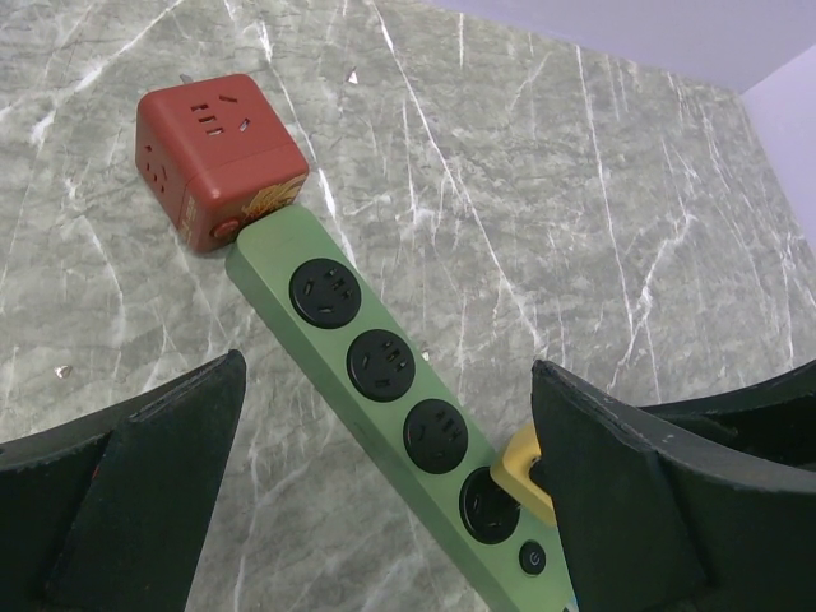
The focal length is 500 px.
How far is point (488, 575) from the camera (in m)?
0.242
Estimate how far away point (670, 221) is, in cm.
47.9
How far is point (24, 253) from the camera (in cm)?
21.6
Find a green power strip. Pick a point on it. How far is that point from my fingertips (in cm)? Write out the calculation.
Where the fingertips would meet: pixel (386, 368), depth ~ 14.9 cm
Green power strip: pixel (287, 267), depth ~ 24.0 cm
Ahead = object depth - fingertip depth = 24.0 - 14.9 = 9.1 cm
Right of the fingertips ~ -5.1 cm
Down from the fingertips ~ -3.8 cm
Total distance = sqrt(ahead**2 + right**2 + down**2) = sqrt(9.1**2 + (-5.1)**2 + (-3.8)**2) = 11.1 cm
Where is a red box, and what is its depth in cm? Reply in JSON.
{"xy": [219, 160], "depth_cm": 21.2}
